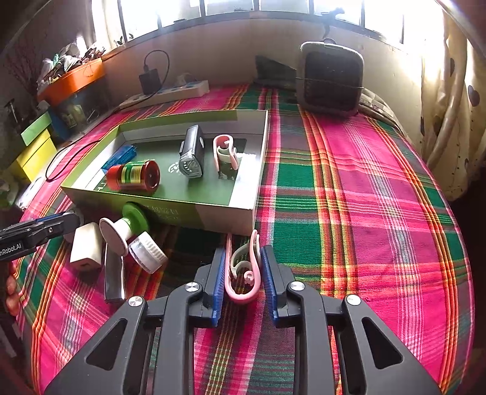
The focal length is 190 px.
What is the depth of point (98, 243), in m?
0.132
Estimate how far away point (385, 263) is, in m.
0.113
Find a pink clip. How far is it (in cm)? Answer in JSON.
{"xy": [223, 142], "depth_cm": 19.9}
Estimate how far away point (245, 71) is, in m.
0.408
